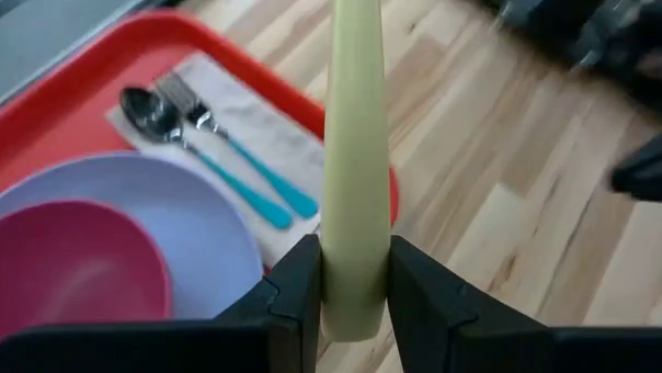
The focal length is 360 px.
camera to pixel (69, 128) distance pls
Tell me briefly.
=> Along the camera's viewing axis, pixel (69, 128) is 13.7 inches out.
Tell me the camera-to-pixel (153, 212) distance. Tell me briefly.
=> Pixel (153, 212) lies at roughly 12.6 inches from the camera.
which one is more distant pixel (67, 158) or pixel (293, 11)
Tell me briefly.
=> Checking pixel (67, 158) against pixel (293, 11), the farther from the camera turns out to be pixel (293, 11).
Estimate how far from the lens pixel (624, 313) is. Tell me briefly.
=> Pixel (624, 313) lies at roughly 13.2 inches from the camera.
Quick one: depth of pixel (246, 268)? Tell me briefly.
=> From where the picture was taken, pixel (246, 268) is about 11.7 inches away.
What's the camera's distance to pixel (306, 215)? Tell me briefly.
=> From the viewpoint of this photo, pixel (306, 215) is 13.0 inches away.
